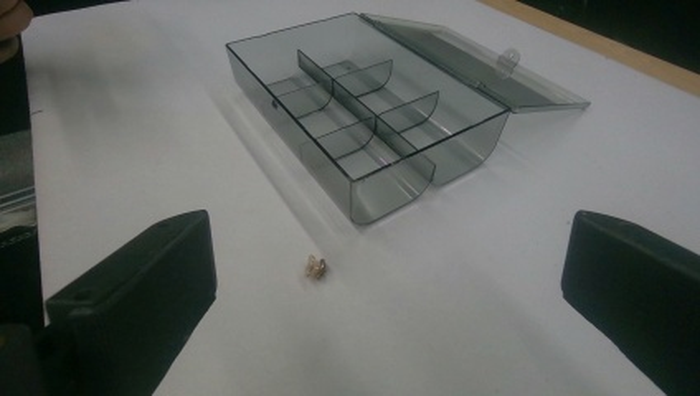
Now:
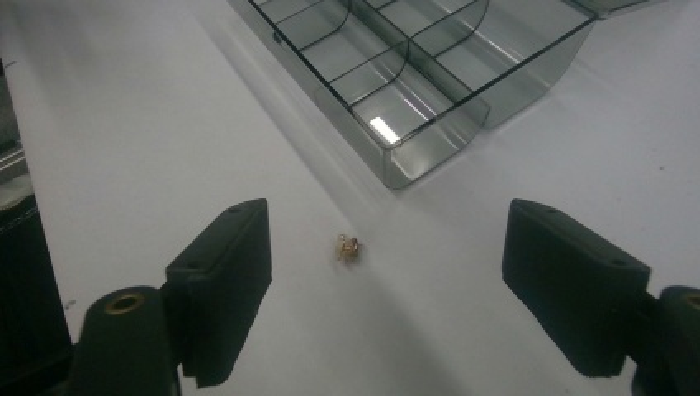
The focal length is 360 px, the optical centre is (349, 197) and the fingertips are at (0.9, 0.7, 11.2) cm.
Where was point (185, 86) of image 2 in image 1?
[190, 140]
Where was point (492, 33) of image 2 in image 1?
[442, 121]
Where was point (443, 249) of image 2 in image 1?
[397, 274]
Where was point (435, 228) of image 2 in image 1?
[391, 257]
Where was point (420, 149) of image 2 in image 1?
[380, 191]
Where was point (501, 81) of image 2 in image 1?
[438, 145]
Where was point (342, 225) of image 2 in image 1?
[312, 251]
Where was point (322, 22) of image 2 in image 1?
[310, 101]
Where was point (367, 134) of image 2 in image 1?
[337, 169]
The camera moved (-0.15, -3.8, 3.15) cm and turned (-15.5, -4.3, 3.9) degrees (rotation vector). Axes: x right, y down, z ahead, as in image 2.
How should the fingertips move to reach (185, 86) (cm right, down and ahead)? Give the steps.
Same point in image 1: (190, 140)
Lens distortion: small
With the camera's turn undone = (190, 140) rotated by (15.5, 4.3, -3.9) degrees = (203, 48)
Parallax in y = 48 - 86 = -38 px
Pixels from centre = 48 - 197 = -149 px
Depth = (focal length * move down - pixels from centre * move ahead) / parallax = (360 * (-3.8) - (-149) * 3.15) / (-38) = (-1368 - (-469.35)) / (-38) = -898.65 / (-38) = 23.6 cm
Right of the camera = (x - centre x) * depth / focal length = (185 - 349) * 23.6 / 360 = -10.8 cm
Down from the camera = (y - centre y) * depth / focal length = (86 - 197) * 23.6 / 360 = -7.3 cm
Offset = (right, down, depth) - fingertips = (-10.8, -7.3, 23.6) - (0.9, 0.7, 11.2) = (-11.7, -8.0, 12.4) cm
If I closed now, would that point be between the fingertips? no
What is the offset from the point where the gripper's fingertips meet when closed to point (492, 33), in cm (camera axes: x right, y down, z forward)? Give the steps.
Same point in image 1: (442, 121)
Lens distortion: small
With the camera's turn undone = (442, 121) rotated by (15.5, 4.3, -3.9) degrees = (474, -1)
Parallax in y = -1 - 33 = -34 px
Pixels from centre = -1 - 197 = -198 px
Depth = (focal length * move down - pixels from centre * move ahead) / parallax = (360 * (-3.8) - (-198) * 3.15) / (-34) = (-1368 - (-623.7)) / (-34) = -744.3 / (-34) = 21.9 cm
Right of the camera ~ 8.8 cm
Down from the camera ~ -10.1 cm
Offset = (right, down, depth) - fingertips = (8.8, -10.1, 21.9) - (0.9, 0.7, 11.2) = (7.9, -10.8, 10.7) cm
If I closed now, would that point be between the fingertips? no
